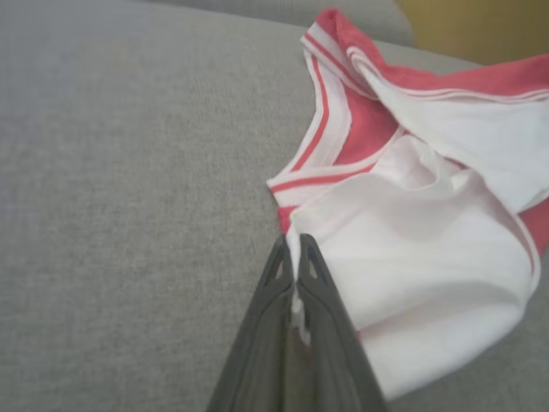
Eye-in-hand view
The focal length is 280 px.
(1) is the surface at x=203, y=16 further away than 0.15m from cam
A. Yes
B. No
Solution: A. Yes
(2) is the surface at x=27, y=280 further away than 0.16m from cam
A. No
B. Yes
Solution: A. No
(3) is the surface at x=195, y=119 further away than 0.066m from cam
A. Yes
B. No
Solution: A. Yes
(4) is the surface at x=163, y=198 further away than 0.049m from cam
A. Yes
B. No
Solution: A. Yes
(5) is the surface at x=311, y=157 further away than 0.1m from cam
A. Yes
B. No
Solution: A. Yes
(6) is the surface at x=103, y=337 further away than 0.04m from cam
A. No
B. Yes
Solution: B. Yes
